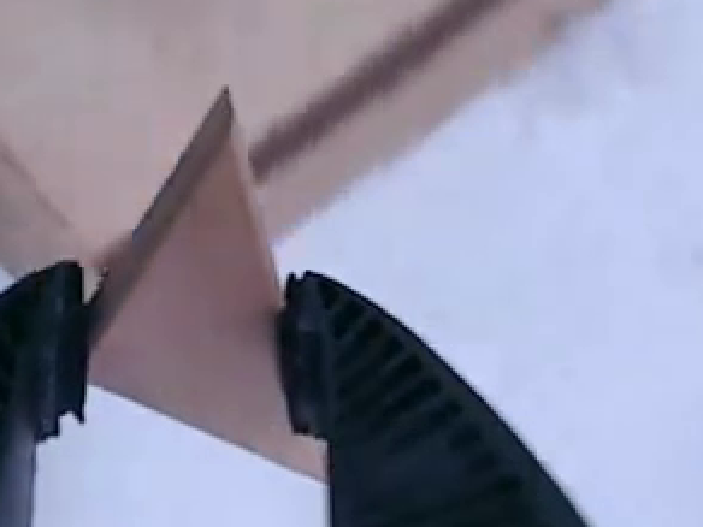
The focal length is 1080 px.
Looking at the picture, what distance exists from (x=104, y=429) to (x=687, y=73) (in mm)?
117

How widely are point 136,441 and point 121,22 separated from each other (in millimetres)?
77

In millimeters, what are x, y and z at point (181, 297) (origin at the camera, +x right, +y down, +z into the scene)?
(-20, 4, 125)

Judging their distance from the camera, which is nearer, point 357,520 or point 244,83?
point 357,520

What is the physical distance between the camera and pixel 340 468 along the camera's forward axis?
0.099 m

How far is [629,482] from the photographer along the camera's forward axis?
216 millimetres

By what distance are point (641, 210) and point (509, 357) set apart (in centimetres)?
3.5

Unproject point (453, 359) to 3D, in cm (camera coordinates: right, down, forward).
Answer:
(1.8, 1.7, 20.0)

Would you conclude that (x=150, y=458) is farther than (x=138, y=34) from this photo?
Yes

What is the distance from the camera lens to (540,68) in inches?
7.10

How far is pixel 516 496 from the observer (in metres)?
0.097

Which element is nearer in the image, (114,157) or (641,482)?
(114,157)

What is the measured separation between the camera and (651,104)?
0.610ft

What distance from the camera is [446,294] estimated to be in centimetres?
19.5

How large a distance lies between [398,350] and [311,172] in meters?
0.068

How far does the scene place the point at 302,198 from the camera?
18.2cm

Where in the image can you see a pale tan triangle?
[201,244]

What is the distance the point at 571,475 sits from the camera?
0.213 metres
